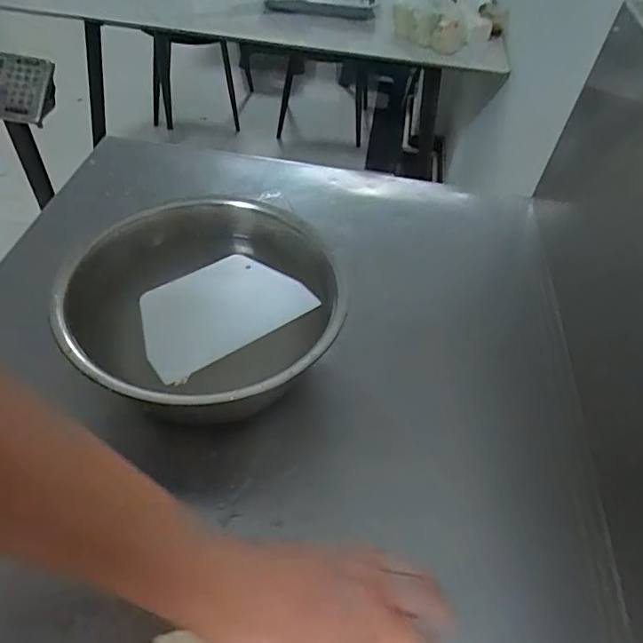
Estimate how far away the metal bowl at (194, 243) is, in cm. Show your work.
Opposite edges: (49, 309), (347, 309)
True size ≈ 33.2 cm
Size in the image = 347 − 49 = 298 px
Focal length ≈ 510 px
Distance from the camera = focal length × true size ÷ size in the image = 510 × 33.2 ÷ 298 = 56.8 cm
